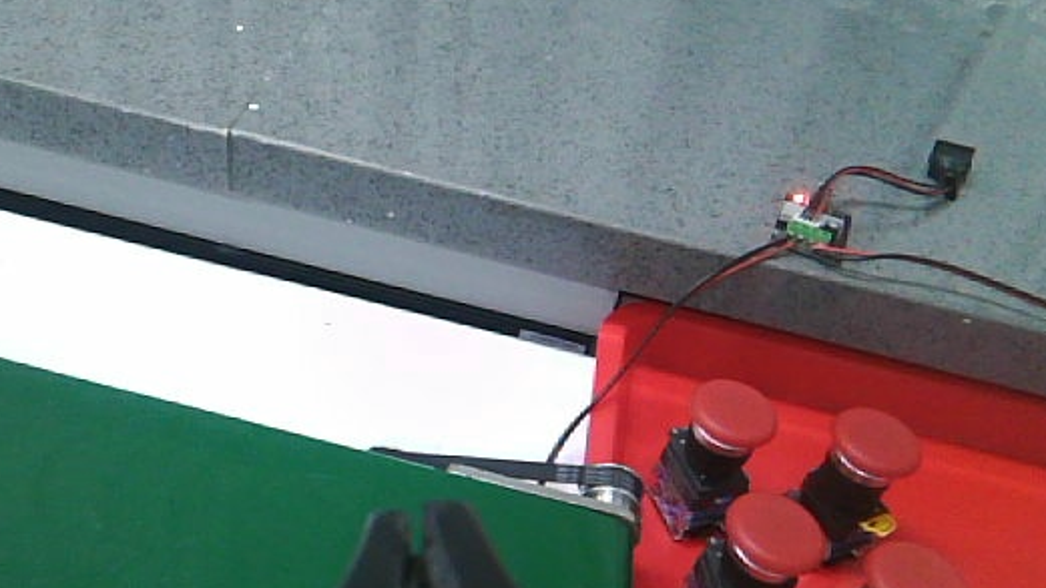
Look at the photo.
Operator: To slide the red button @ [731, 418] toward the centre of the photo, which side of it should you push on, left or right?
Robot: Right.
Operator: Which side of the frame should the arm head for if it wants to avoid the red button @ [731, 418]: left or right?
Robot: Left.
